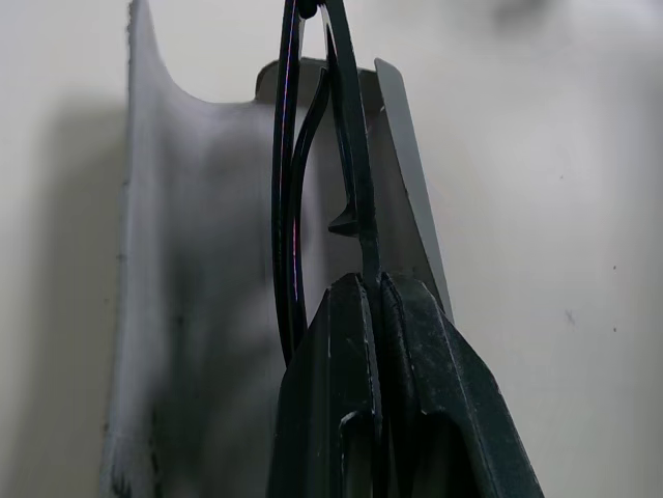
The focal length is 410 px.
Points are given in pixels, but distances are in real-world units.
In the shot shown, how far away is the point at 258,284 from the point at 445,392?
81mm

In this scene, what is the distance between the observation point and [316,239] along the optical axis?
0.464 ft

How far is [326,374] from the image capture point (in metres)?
0.061

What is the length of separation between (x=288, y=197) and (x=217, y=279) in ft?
0.119

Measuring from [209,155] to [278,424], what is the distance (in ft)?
0.360

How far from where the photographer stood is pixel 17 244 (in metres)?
0.121

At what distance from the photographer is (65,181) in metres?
0.131

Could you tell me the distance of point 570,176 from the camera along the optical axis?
186mm

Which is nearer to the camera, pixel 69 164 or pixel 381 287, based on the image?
pixel 381 287

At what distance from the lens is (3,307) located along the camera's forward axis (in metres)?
0.114

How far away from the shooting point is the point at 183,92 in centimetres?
15.0

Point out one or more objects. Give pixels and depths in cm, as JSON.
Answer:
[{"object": "grey case shell", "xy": [198, 270], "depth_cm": 12.6}]

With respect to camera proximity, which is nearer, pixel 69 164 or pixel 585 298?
pixel 69 164

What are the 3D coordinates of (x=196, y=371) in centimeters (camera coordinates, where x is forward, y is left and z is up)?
(11.5, 3.8, -3.4)

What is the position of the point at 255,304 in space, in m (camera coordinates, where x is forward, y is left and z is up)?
(0.127, 0.024, -0.016)

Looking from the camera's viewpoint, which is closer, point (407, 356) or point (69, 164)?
point (407, 356)

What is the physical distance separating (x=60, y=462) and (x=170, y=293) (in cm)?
5.0

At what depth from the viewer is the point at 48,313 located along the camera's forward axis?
0.115 meters
